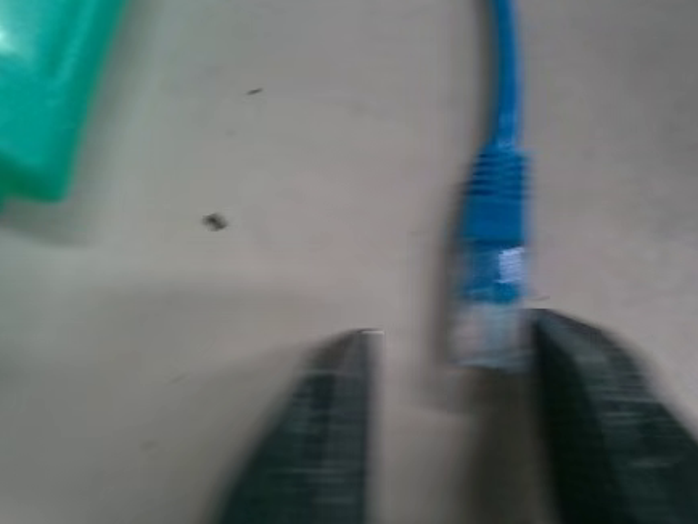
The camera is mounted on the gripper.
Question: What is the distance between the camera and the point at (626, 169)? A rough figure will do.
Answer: Roughly 12 cm

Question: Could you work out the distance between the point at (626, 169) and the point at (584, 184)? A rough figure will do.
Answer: Roughly 1 cm

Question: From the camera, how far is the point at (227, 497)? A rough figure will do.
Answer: Roughly 7 cm

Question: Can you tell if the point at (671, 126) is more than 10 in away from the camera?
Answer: No

